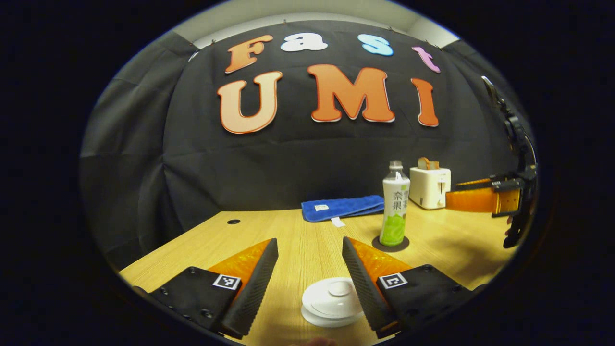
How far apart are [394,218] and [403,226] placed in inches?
1.69

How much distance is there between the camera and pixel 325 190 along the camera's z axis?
65.7 cm

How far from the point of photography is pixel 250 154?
2.040 ft

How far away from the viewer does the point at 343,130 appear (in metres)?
0.592

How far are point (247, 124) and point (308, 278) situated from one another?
2.138 ft

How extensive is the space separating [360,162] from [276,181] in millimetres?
369

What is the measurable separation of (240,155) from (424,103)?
917mm

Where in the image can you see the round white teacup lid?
[332, 302]

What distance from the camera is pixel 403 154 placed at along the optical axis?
57.9cm

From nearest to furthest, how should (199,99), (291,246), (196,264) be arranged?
1. (196,264)
2. (291,246)
3. (199,99)

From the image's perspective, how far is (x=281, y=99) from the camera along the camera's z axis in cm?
57.4

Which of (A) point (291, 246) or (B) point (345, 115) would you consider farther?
(B) point (345, 115)

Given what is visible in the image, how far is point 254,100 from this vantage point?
1.875 ft

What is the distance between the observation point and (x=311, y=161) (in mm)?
630

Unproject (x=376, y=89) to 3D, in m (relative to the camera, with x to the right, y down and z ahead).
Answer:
(0.305, -0.432, 0.524)

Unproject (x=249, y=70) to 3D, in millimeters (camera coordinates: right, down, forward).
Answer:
(-279, -575, 533)

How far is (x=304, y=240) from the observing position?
40.3 cm

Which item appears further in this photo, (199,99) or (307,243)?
(199,99)
